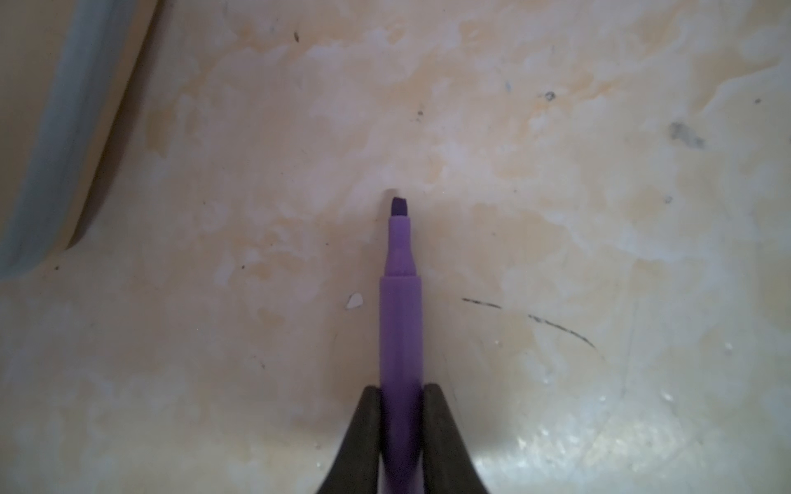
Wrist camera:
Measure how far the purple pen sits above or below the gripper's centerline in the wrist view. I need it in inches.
0.9 inches up
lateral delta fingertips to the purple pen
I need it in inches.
0.1 inches to the right
